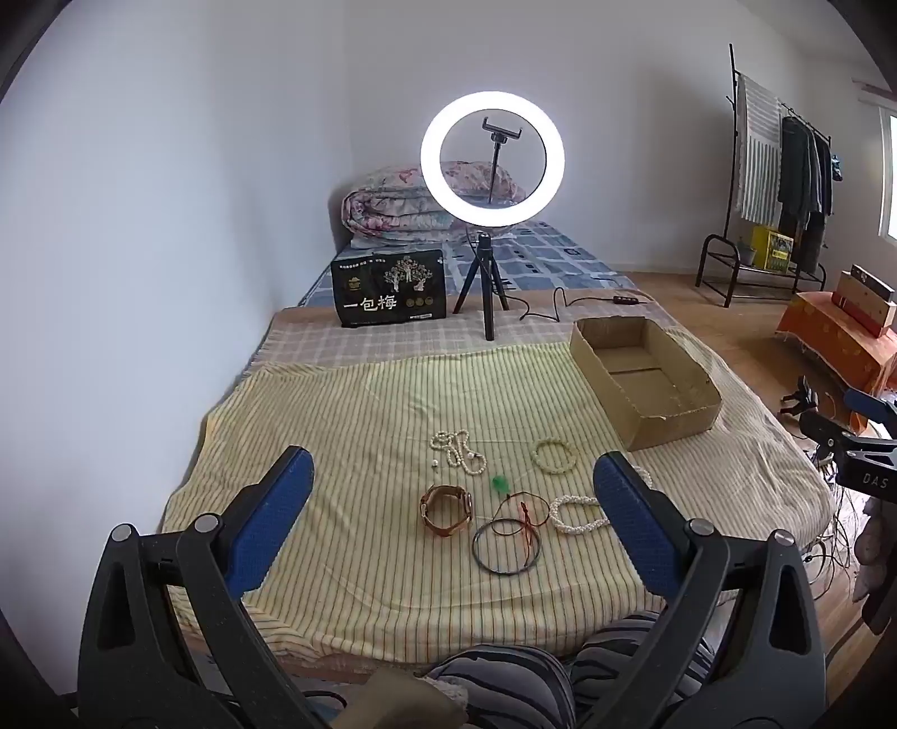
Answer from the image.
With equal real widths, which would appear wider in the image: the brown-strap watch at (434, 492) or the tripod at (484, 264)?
the brown-strap watch
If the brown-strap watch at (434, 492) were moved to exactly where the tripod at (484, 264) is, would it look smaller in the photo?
yes
